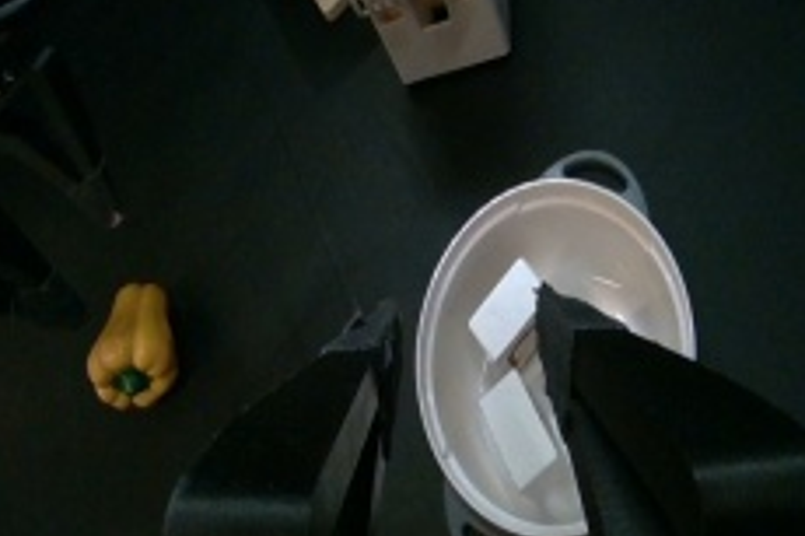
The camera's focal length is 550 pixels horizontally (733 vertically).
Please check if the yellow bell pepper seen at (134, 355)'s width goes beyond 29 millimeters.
Yes
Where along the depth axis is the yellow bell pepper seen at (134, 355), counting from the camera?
Depth: 13.4 inches.
